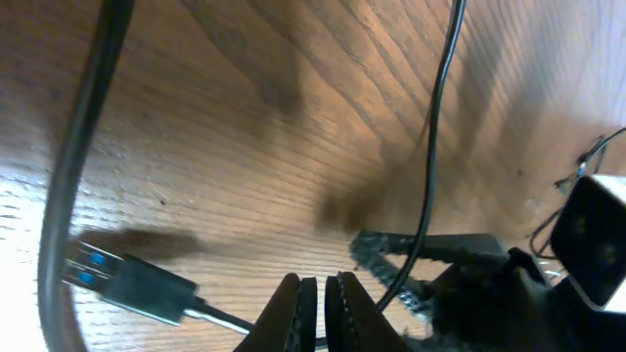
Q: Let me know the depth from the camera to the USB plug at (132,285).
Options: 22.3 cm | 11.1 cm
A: 11.1 cm
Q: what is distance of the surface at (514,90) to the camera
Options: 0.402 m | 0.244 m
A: 0.244 m
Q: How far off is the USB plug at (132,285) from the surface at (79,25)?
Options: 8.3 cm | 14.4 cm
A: 8.3 cm
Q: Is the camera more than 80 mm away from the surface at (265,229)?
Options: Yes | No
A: Yes
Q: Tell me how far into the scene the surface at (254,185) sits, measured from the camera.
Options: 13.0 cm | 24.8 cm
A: 13.0 cm
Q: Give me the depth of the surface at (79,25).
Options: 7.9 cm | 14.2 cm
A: 7.9 cm
